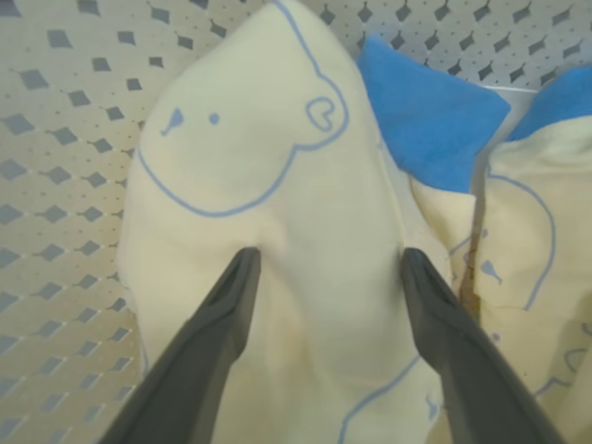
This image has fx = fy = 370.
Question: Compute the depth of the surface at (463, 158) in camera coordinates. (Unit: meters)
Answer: 0.13 meters.

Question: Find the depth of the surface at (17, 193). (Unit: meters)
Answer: 0.12 meters.

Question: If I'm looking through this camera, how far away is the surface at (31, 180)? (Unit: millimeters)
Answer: 122 millimeters.

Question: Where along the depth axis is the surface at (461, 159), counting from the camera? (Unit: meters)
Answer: 0.13 meters.

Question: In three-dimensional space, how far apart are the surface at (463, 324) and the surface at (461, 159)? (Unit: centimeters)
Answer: 7 centimeters.

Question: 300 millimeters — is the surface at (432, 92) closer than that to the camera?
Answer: Yes.

